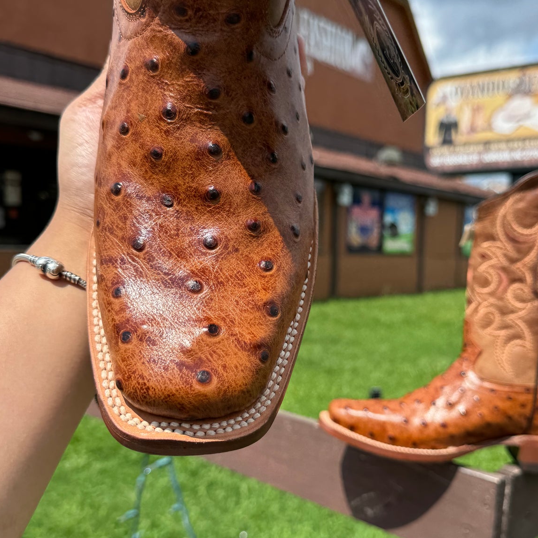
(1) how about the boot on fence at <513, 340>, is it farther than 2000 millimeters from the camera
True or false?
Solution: false
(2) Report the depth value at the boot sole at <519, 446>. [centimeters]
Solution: 70.8 centimeters
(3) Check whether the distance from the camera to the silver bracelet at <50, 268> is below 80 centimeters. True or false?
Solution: true
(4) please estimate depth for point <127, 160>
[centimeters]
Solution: 41.7 centimeters
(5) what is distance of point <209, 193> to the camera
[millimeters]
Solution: 408 millimeters
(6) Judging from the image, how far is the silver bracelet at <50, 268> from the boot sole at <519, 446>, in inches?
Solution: 18.6 inches
